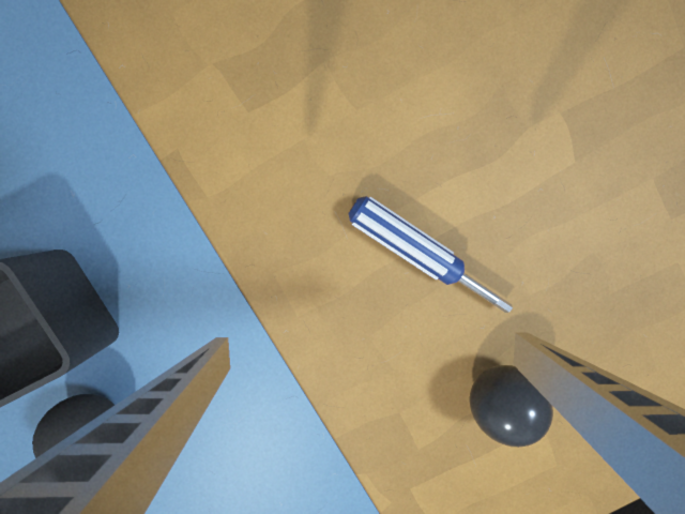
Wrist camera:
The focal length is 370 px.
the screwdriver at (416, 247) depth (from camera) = 19.7 centimetres
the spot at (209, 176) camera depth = 20.5 centimetres
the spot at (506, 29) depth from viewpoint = 19.8 centimetres
